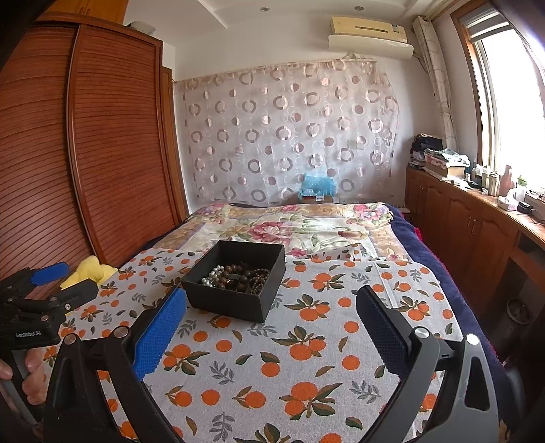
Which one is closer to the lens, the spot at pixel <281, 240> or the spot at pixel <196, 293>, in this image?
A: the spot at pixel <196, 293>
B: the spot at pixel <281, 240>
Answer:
A
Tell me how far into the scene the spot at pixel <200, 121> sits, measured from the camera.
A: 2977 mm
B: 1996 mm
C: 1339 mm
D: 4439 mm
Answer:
B
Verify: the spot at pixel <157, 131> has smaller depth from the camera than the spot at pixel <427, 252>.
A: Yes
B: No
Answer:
B
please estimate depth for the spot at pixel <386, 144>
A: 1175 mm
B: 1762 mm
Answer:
B
